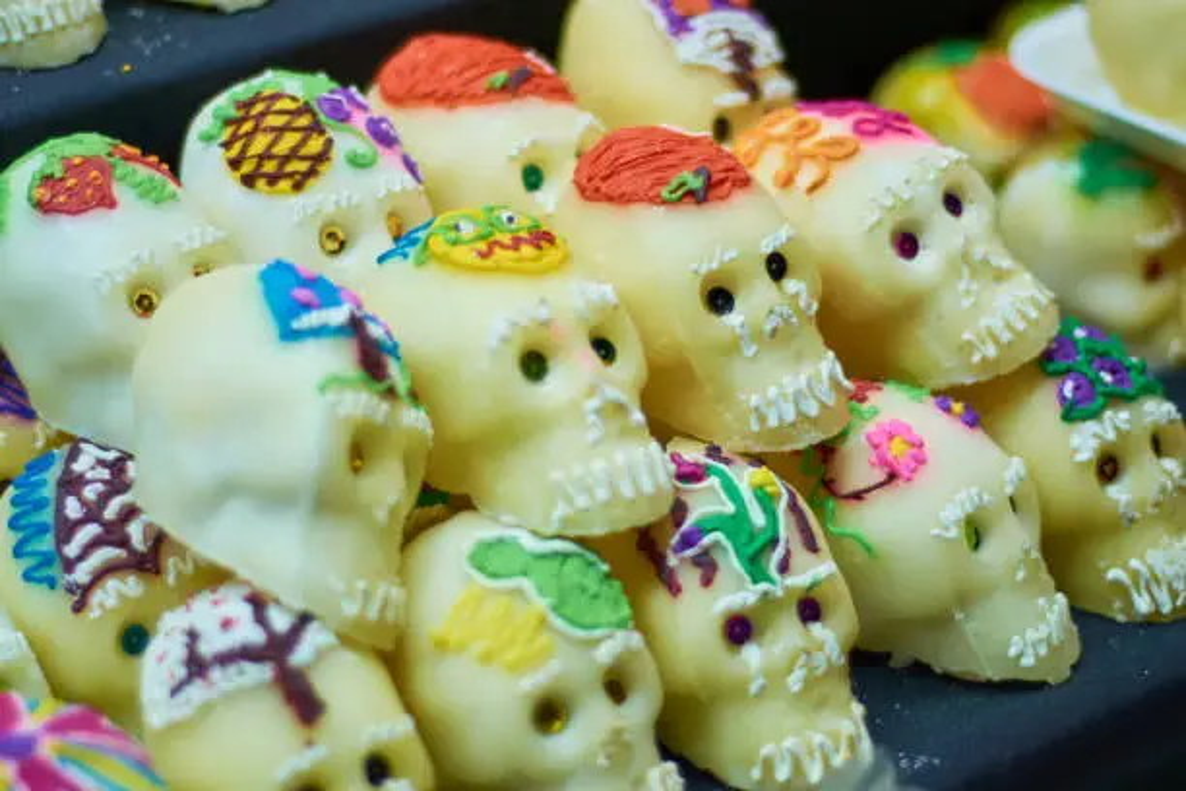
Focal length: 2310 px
Question: How far should the jaws open to grab the yellow candy skull at x=522, y=373? Reply in plain English.
Answer: It measures about 4.7 cm.

Question: How far is the sugar skull at x=285, y=441 from me, looking through this camera? Reply in plain English.
Answer: About 41.4 cm from the camera.

Question: Work out which of the icing decoration at x=468, y=74 and the blue icing decoration at x=316, y=307 is closer to the camera. Reply in plain English.
Answer: Going with the blue icing decoration.

